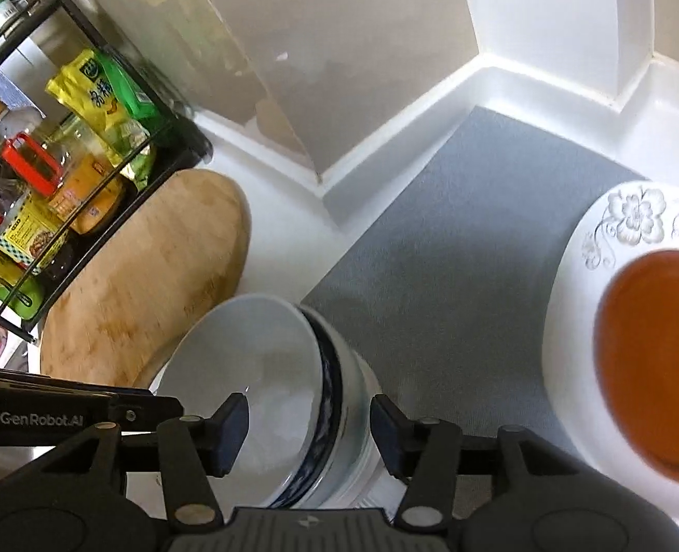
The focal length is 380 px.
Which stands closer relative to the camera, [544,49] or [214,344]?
[214,344]

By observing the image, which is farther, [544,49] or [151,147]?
[151,147]

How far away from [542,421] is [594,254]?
0.11 metres

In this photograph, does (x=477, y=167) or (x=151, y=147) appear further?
(x=151, y=147)

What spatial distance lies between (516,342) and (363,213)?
16.7cm

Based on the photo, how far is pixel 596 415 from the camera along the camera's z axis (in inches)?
6.50

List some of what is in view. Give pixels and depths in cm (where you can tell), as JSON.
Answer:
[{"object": "blue-patterned bowl", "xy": [328, 403]}, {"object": "white flowered plate", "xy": [583, 295], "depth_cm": 20.0}, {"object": "black wire rack", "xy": [99, 38]}, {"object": "brown plate", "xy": [671, 362]}]

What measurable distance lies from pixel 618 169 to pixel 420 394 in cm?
24.4

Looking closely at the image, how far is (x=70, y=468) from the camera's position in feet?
0.20

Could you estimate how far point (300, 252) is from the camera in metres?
0.34

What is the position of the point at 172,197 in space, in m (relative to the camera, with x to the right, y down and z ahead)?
(-0.210, -0.103, 0.455)

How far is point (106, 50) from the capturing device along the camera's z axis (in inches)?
14.50

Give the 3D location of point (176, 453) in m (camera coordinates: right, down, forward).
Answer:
(-0.034, 0.037, 0.071)

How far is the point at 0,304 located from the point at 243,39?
20.94 inches

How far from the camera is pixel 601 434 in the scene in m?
0.16

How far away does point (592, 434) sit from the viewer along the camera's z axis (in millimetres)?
157

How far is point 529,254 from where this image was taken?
0.827 feet

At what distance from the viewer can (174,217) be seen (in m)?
0.43
